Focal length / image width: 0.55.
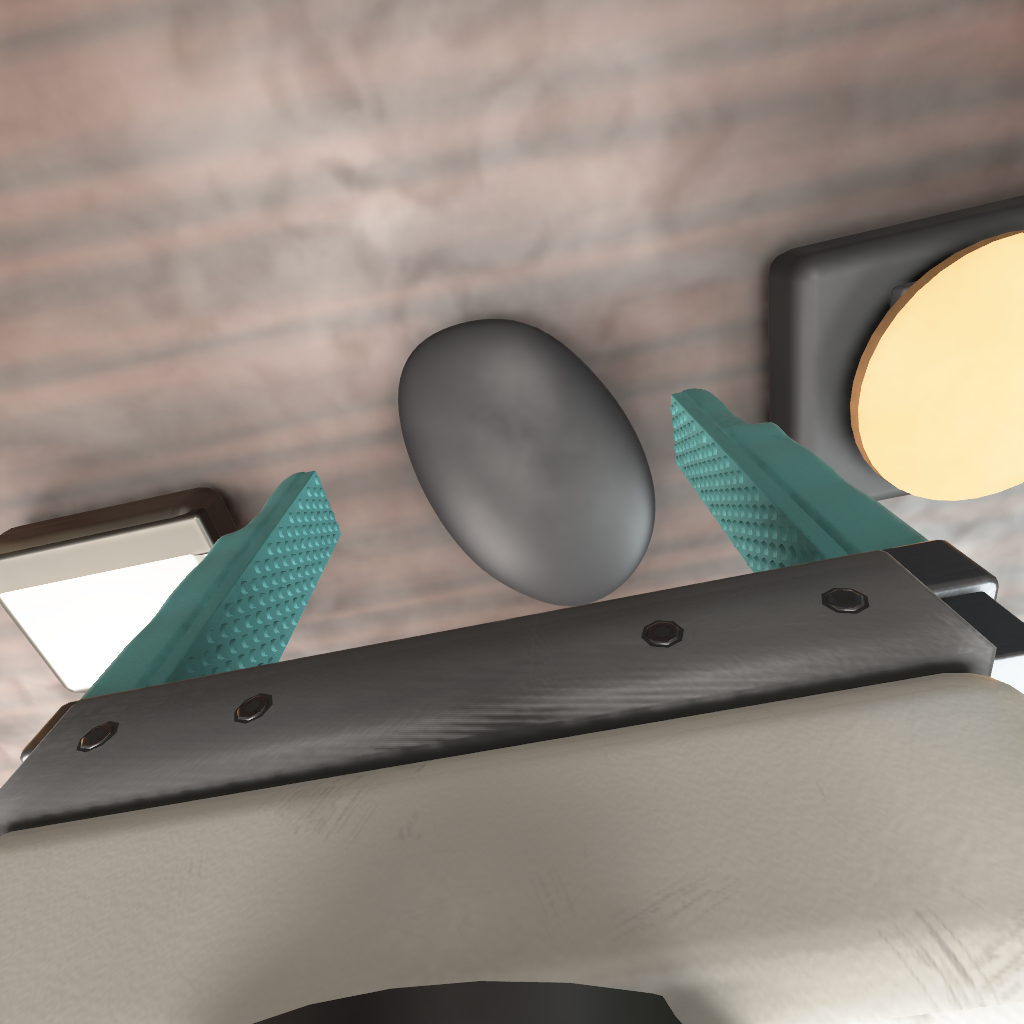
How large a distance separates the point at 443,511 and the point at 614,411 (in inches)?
3.16

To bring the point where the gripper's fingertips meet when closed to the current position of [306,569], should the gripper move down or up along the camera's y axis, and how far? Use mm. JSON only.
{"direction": "down", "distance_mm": 30}

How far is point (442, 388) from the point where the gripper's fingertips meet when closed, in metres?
0.053

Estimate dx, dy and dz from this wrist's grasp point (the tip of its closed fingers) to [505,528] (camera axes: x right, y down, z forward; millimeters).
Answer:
(2, 21, 52)

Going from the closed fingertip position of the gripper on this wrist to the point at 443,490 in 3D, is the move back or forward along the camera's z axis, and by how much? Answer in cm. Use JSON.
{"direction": "forward", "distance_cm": 5.3}

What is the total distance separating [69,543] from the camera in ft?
0.758

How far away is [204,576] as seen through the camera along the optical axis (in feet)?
0.432

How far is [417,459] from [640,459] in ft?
0.292

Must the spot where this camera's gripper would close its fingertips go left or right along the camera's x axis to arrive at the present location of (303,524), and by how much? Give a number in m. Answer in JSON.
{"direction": "left", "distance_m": 0.055}

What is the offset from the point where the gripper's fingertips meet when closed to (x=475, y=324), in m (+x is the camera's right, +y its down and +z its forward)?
(-0.009, -0.054, 0.029)

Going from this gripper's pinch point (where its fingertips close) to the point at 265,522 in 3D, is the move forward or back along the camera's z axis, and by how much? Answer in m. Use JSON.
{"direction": "back", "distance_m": 0.032}

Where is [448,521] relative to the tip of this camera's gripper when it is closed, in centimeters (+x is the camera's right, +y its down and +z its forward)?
(-2.2, 1.8, 6.1)

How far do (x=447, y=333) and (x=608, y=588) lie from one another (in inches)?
4.94

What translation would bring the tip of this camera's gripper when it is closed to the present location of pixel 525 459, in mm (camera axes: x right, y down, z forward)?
(10, -6, 37)

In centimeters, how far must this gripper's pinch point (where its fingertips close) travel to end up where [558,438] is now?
4.3

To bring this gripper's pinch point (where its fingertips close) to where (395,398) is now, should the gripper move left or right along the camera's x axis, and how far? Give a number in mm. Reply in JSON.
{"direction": "left", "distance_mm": 43}

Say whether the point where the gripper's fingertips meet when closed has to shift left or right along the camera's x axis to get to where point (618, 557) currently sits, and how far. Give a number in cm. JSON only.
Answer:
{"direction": "right", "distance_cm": 4.9}

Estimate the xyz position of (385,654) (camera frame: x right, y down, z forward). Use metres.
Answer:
(-0.016, 0.018, 0.076)

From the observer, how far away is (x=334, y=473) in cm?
25.2

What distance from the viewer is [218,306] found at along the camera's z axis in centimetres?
22.0
